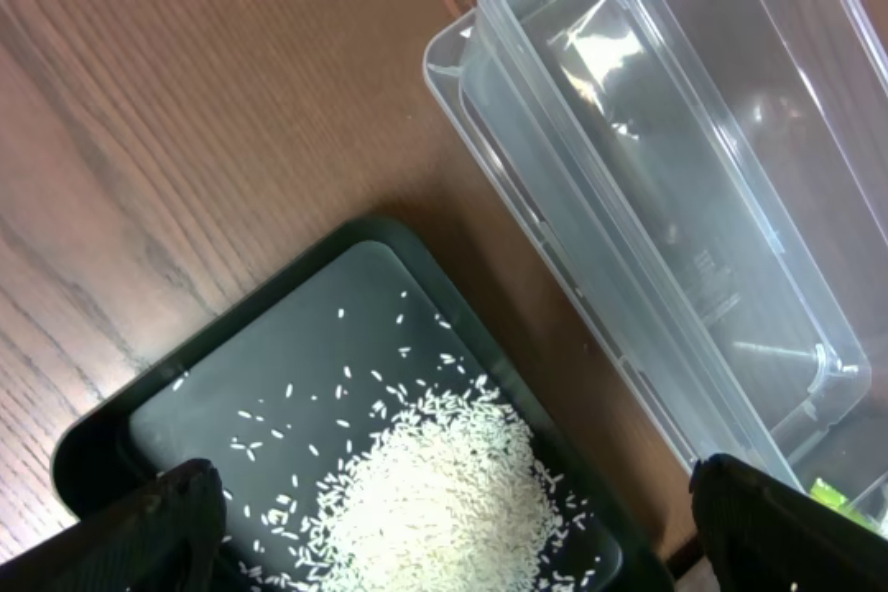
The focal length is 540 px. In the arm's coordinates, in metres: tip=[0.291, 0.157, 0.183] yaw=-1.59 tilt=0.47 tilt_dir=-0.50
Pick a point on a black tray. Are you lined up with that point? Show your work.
Black tray: pixel (369, 273)
Where the gripper would land: (369, 347)
Error right in the image ≈ -0.001 m
Error up in the image ≈ 0.038 m
Image right, in the arm's axes = (cos(yaw), sin(yaw)) = (cos(-1.59), sin(-1.59)) = (-0.019, -1.000)
Image up, in the arm's axes = (-sin(yaw), cos(yaw)) = (1.000, -0.019)
Move = error right × image right + error up × image up = -0.001 × (-0.019, -1.000) + 0.038 × (1.000, -0.019) = (0.038, 0.000) m
Target = tip + move = (0.291, 0.157) + (0.038, 0.000) = (0.329, 0.157) m
Length of the move = √(0.038² + 0.000²) = 0.038 m
Lined up (within 0.02 m)? 0.038 ≥ 0.02, so no
